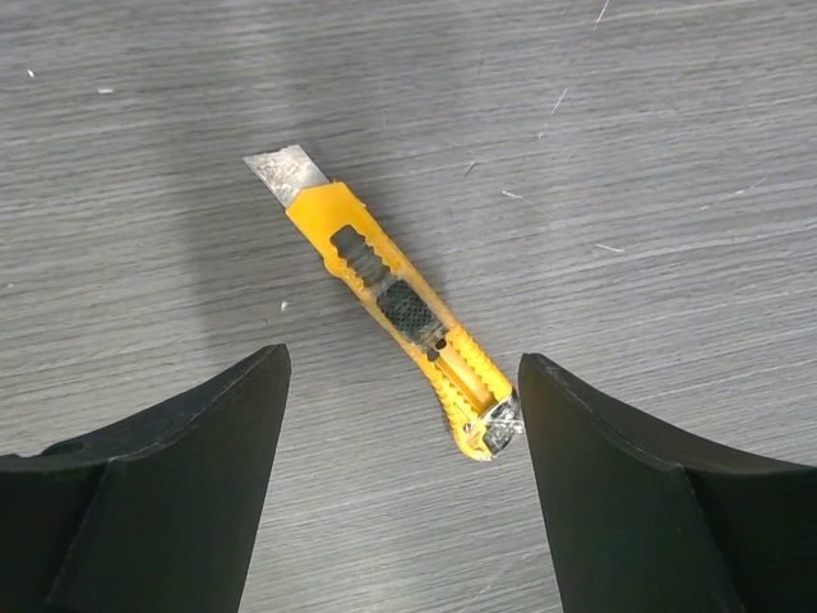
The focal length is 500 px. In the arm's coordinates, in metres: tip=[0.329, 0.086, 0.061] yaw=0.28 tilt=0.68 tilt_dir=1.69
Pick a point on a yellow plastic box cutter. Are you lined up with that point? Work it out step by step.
Yellow plastic box cutter: pixel (389, 307)
Going straight down, the gripper lands at: (389, 333)
Gap right in the image ≈ 0.000 m
Gap up in the image ≈ 0.010 m
Image right, in the arm's axes = (cos(yaw), sin(yaw)) = (cos(0.28), sin(0.28)) = (0.961, 0.276)
Image up, in the arm's axes = (-sin(yaw), cos(yaw)) = (-0.276, 0.961)
Move = gap right × image right + gap up × image up = 0.000 × (0.961, 0.276) + 0.010 × (-0.276, 0.961) = (-0.003, 0.010) m
Goal = tip + move = (0.329, 0.086) + (-0.003, 0.010) = (0.326, 0.096) m
Length of the move = √((-0.003)² + 0.010²) = 0.010 m
Lined up (within 0.02 m)? 0.010 < 0.02, so yes
